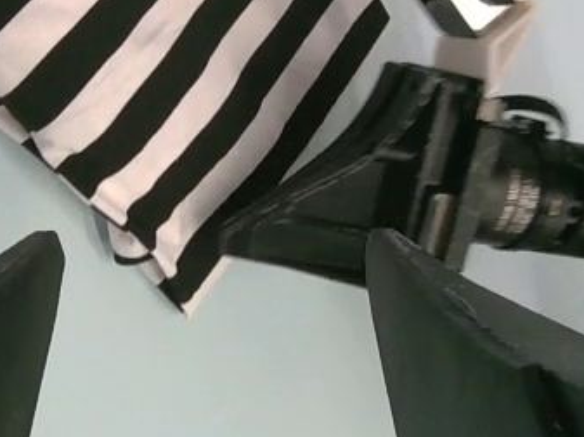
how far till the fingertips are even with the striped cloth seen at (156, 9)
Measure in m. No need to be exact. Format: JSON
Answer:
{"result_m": 0.17}
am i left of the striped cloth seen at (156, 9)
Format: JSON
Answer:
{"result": false}
